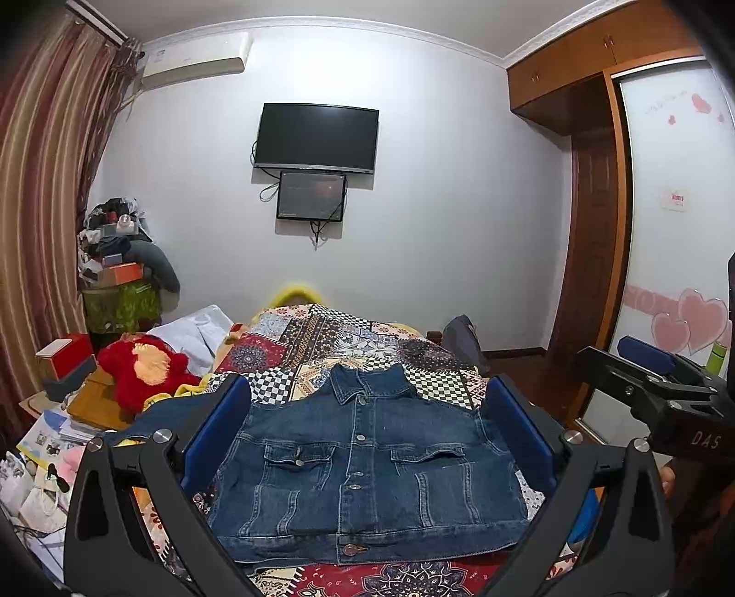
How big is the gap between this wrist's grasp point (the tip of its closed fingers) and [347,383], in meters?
0.52

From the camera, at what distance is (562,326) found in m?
2.04

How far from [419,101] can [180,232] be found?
6.133 ft

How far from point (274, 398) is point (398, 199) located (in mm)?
1497

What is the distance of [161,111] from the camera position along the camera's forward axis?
1.30 meters

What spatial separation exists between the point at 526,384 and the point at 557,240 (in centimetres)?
127.0

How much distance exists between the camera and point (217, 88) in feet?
4.44

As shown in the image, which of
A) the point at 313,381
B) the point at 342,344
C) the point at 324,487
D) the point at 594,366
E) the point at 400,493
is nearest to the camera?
the point at 594,366

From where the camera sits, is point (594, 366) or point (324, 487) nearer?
point (594, 366)

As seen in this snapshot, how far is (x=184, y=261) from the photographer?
1.62m

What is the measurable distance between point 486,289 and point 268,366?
68.94 inches

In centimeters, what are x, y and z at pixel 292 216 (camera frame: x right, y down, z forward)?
(-46.0, -47.4, 162.3)

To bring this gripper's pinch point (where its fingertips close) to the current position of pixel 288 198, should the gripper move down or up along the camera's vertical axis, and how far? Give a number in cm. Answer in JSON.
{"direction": "up", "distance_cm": 62.1}

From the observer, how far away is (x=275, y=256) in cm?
173.3

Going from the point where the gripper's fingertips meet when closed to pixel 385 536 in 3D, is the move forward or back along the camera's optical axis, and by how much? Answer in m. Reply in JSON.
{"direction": "forward", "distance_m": 0.097}

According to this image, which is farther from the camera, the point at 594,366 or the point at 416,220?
the point at 416,220

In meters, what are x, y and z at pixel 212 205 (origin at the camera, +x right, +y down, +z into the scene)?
(-1.018, -0.588, 1.572)

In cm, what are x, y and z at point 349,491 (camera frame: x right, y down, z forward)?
(-2.4, 24.3, 28.9)

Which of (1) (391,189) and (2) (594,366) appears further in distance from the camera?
(1) (391,189)

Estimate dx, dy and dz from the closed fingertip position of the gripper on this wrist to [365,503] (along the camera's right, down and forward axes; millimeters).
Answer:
(-3, 208, 135)

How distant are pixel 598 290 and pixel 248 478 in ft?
7.75

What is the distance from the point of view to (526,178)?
187.4 cm

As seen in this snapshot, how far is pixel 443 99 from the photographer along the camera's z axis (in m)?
1.63

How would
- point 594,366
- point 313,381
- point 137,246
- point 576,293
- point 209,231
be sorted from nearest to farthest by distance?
point 594,366
point 313,381
point 137,246
point 209,231
point 576,293

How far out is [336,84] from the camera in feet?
4.93

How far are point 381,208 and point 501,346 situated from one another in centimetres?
150.7

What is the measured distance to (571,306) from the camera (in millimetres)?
1945
